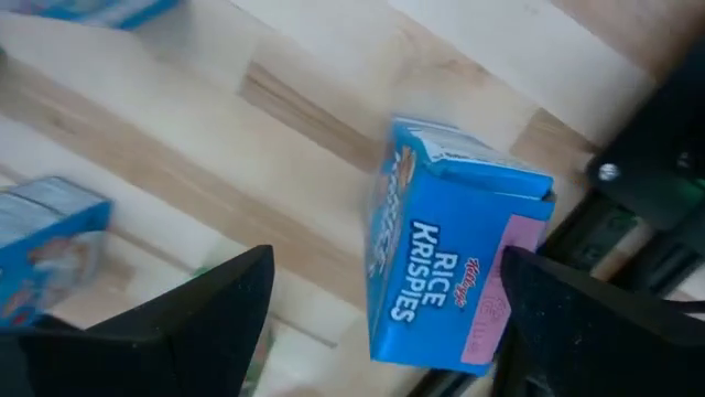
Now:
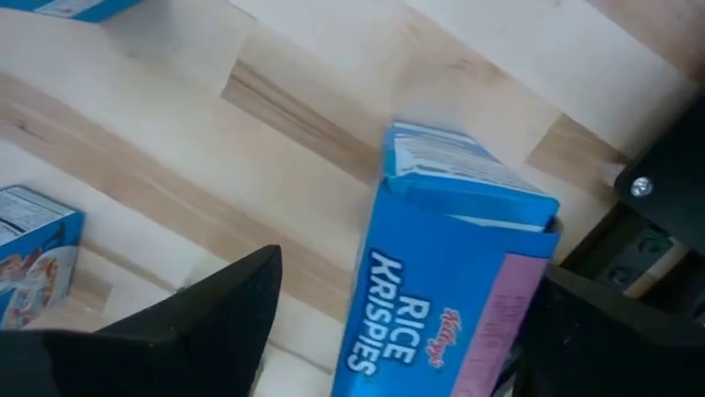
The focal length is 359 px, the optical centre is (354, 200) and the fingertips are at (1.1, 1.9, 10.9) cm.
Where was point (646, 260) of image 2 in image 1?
[614, 237]
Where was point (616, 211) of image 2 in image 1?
[589, 195]
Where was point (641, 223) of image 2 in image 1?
[610, 204]
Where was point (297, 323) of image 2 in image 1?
[306, 302]
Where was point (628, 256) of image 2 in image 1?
[599, 234]
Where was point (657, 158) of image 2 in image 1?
[622, 146]
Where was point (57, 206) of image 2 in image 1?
[89, 195]
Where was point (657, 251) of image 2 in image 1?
[623, 229]
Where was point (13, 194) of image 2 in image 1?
[51, 184]
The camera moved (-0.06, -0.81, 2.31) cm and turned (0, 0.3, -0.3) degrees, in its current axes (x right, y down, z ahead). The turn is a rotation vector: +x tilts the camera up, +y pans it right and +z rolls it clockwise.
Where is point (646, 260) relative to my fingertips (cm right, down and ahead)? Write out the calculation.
Match in image 1: (614, 237)
Lens distortion: small
Without the rotation = (614, 237) rotated by (0, -0.3, 0.3) degrees = (611, 238)
Parallax in x = 611 - 646 = -35 px
Pixels from centre = 611 - 354 = 257 px
Depth = (focal length · move right - pixels from centre · move ahead) / parallax = (359 · (-0.06) - 257 · 2.31) / (-35) = (-21.54 - 593.67) / (-35) = -615.21 / (-35) = 17.6 cm
Right of the camera ≈ 14.5 cm
Down from the camera ≈ 3.0 cm
From the fingertips = (right, down, depth) - fingertips = (14.5, 3.0, 17.6) - (1.1, 1.9, 10.9) = (13.4, 1.1, 6.7) cm
Would closing now pinch that exact spot? no
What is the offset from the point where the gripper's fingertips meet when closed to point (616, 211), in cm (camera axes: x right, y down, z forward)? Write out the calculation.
Match in image 1: (589, 195)
Lens distortion: small
Without the rotation = (589, 195) rotated by (0, -0.3, 0.3) degrees = (586, 196)
Parallax in x = 586 - 616 = -30 px
Pixels from centre = 586 - 354 = 232 px
Depth = (focal length · move right - pixels from centre · move ahead) / parallax = (359 · (-0.06) - 232 · 2.31) / (-30) = (-21.54 - 535.92) / (-30) = -557.46 / (-30) = 18.6 cm
Right of the camera = (x - centre x) · depth / focal length = (616 - 354) · 18.6 / 359 = 13.6 cm
Down from the camera = (y - centre y) · depth / focal length = (211 - 200) · 18.6 / 359 = 0.6 cm
From the fingertips = (right, down, depth) - fingertips = (13.6, 0.6, 18.6) - (1.1, 1.9, 10.9) = (12.5, -1.3, 7.7) cm
Would closing now pinch that exact spot? no
